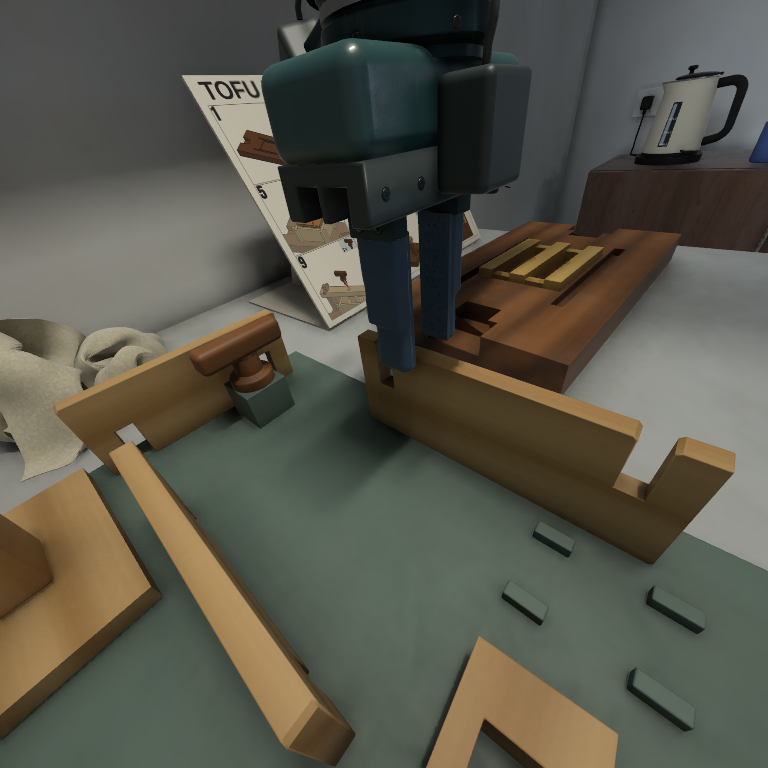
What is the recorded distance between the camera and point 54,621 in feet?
0.56

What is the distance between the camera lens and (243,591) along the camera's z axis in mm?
137

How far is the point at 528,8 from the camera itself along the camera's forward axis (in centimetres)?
90.4

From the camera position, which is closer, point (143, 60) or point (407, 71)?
point (407, 71)

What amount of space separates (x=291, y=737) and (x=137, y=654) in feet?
0.43

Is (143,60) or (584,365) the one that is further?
(143,60)

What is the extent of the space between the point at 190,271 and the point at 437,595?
0.53 metres

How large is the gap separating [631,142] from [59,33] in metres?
1.77

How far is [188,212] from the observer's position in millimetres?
468

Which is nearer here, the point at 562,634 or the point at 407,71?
the point at 407,71

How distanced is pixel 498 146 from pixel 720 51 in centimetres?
176.3

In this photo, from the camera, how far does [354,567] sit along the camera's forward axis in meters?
0.19

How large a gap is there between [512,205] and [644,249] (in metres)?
0.95

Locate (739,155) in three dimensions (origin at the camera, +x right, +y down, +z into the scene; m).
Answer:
(1.162, -0.747, 1.085)

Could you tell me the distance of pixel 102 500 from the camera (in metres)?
0.23

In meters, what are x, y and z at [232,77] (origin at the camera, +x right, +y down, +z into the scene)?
(-0.174, -0.353, 0.382)

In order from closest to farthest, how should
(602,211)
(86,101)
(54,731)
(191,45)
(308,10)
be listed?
(54,731)
(86,101)
(191,45)
(308,10)
(602,211)

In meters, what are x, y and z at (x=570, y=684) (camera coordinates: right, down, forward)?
(0.080, 0.129, 0.143)

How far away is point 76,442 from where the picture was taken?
0.30 m

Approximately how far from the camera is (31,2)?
1.034 ft

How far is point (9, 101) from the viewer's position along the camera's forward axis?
1.065 feet

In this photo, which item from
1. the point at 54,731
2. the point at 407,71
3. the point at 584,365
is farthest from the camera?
the point at 584,365

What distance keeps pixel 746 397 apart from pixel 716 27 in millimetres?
1616
